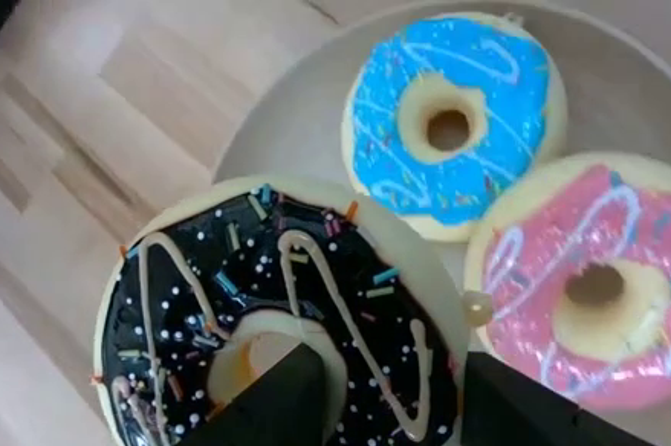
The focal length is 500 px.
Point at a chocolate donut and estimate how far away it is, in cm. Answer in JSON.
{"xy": [269, 252], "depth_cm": 9.7}
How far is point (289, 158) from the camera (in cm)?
21.7
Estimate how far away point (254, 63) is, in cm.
24.5
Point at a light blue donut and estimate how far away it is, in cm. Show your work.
Location: (486, 60)
Endpoints: (353, 99), (541, 140)
Apparent span = √((541 - 353)² + (140 - 99)²) = 192 px
Physical span ≈ 6.8 cm
Depth = focal length · physical span / apparent span = 500 · 6.8 / 192 = 17.7 cm
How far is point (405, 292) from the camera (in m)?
0.093
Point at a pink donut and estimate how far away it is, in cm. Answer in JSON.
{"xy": [609, 220], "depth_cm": 14.3}
